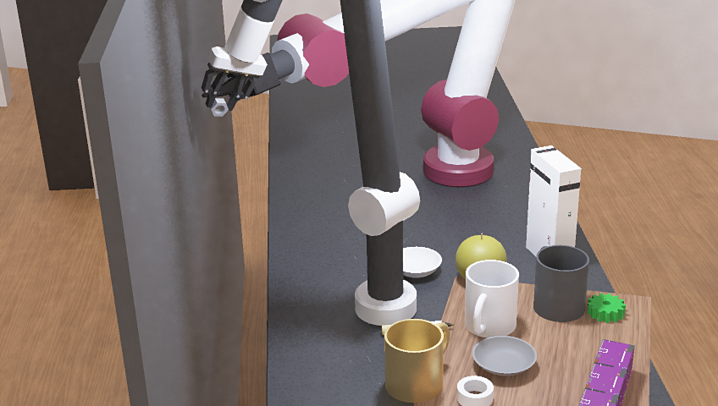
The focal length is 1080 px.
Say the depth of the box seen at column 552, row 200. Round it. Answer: 1.7 m
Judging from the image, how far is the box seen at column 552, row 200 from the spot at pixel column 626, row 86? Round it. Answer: 2.3 m
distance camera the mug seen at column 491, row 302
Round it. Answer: 1.6 m
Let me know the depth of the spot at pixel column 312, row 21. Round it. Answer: 1.9 m
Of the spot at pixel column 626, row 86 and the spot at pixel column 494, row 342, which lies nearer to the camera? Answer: the spot at pixel column 494, row 342
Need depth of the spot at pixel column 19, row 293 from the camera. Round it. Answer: 3.1 m
